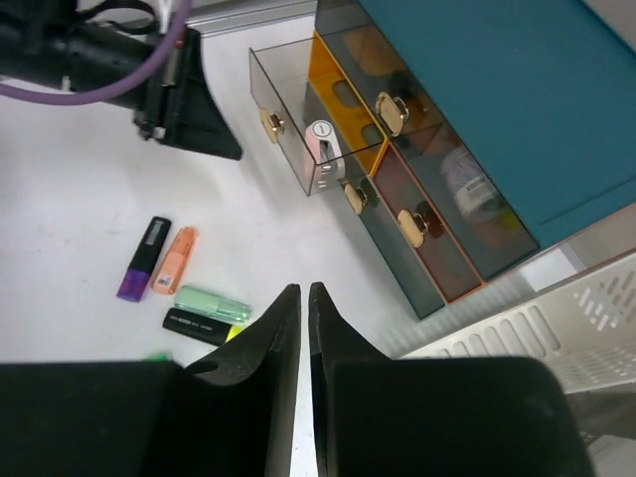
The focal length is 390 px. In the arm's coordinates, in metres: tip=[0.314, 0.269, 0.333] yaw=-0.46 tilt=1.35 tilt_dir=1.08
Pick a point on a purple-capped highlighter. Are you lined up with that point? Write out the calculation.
Purple-capped highlighter: at (137, 275)
Where the gripper would land if it went straight down: (269, 389)
Gap right in the image ≈ -0.153 m
Gap up in the image ≈ 0.115 m
Image right, in the arm's axes = (cos(yaw), sin(yaw)) = (cos(-0.46), sin(-0.46)) = (0.896, -0.444)
Image up, in the arm's axes = (-sin(yaw), cos(yaw)) = (0.444, 0.896)
Move = gap right × image right + gap up × image up = -0.153 × (0.896, -0.444) + 0.115 × (0.444, 0.896) = (-0.086, 0.171) m
Target = tip + move = (0.314, 0.269) + (-0.086, 0.171) = (0.228, 0.440) m
Length of the move = √((-0.086)² + 0.171²) = 0.191 m
Lined up (within 0.02 m)? 0.191 ≥ 0.02, so no
